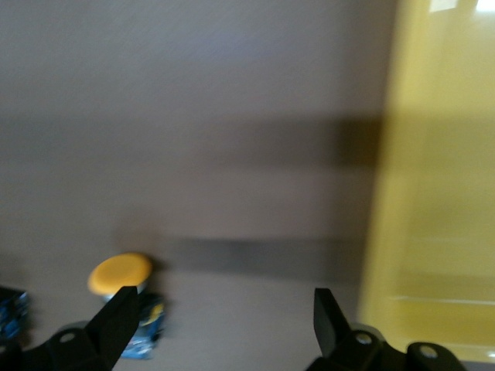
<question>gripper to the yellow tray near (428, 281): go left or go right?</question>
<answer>right</answer>
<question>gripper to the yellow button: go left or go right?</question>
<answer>left</answer>
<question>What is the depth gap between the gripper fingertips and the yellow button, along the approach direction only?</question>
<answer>4.7 cm</answer>
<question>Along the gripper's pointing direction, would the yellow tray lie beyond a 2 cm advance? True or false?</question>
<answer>true</answer>
